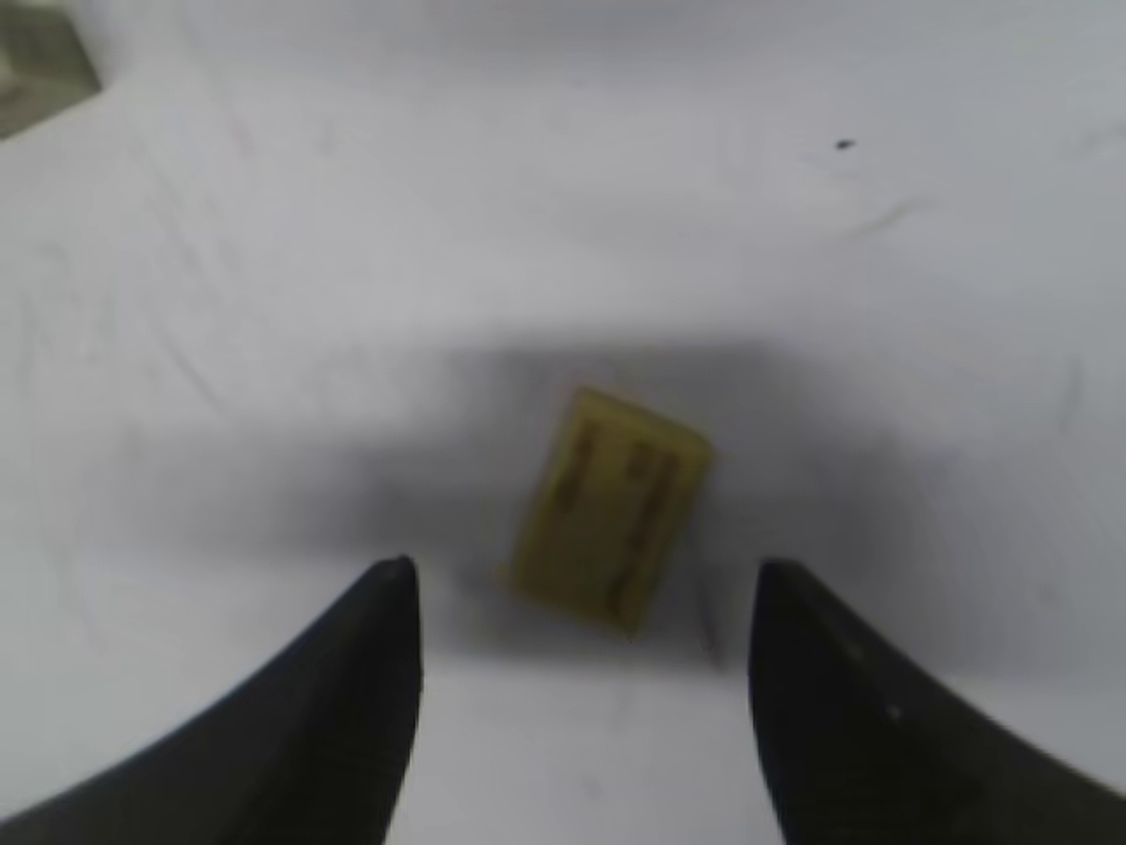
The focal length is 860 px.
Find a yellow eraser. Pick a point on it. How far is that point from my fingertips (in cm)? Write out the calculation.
Where the fingertips would meet: at (583, 645), depth ≈ 12.0 cm
Yellow eraser: at (613, 509), depth ≈ 13.6 cm
Ahead = object depth − fingertip depth = 13.6 − 12.0 = 1.6 cm
Right of the fingertips ≈ 0.5 cm
Down from the fingertips ≈ -1.6 cm
Straight-line distance = √(ahead² + right² + down²) = √(1.6² + 0.5² + (-1.6)²) = 2.3 cm
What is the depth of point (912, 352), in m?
0.136
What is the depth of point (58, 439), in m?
0.144
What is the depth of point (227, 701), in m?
0.083
